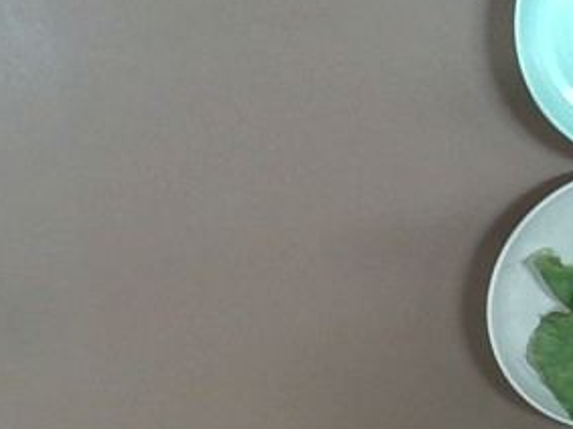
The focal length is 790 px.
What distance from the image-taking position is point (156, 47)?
1.753 feet

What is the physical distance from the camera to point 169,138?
0.549m

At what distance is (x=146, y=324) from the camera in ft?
1.900

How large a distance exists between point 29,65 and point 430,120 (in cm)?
28.0

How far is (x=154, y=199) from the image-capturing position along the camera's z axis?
1.830 ft

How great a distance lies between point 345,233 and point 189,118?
13.8 centimetres

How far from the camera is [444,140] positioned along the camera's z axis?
1.824ft

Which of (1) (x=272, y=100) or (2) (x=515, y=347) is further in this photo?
(2) (x=515, y=347)

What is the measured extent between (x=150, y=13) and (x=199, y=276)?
18.8 cm

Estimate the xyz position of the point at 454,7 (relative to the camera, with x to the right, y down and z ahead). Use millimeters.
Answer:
(113, -140, 536)

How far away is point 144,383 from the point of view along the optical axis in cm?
59.0

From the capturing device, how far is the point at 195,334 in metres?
0.582

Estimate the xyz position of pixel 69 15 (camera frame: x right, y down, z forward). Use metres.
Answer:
(-0.147, -0.135, 0.527)

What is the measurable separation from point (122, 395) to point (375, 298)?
205mm

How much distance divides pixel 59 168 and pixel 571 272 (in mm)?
371

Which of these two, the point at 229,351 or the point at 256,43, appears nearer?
the point at 256,43

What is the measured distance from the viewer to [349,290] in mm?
579

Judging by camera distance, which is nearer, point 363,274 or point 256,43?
point 256,43

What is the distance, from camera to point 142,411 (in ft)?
1.951

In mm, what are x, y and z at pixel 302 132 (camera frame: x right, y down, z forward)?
(11, -57, 551)

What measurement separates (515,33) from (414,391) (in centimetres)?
27.1
